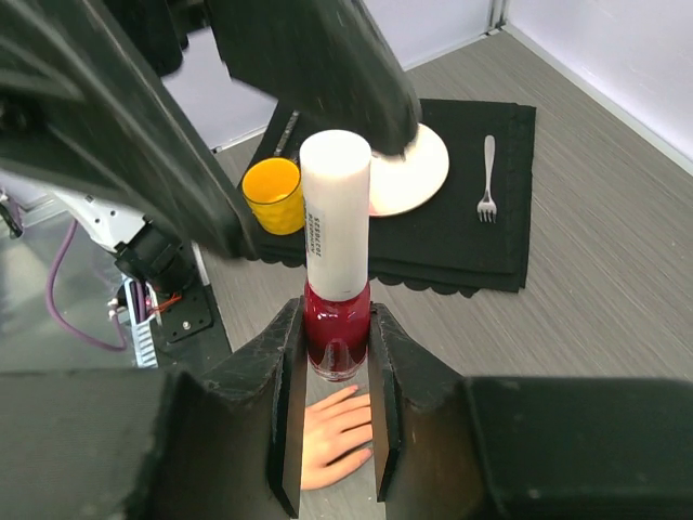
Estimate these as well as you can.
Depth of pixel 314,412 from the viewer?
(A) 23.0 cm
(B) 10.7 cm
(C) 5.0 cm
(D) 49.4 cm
D
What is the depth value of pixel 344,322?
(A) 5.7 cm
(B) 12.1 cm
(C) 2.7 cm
B
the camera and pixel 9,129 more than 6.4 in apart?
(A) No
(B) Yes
A
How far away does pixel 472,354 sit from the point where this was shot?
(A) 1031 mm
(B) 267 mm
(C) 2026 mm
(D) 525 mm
D
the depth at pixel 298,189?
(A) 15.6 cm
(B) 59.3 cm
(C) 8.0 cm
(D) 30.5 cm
B
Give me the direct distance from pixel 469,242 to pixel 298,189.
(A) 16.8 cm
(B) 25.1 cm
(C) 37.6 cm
B
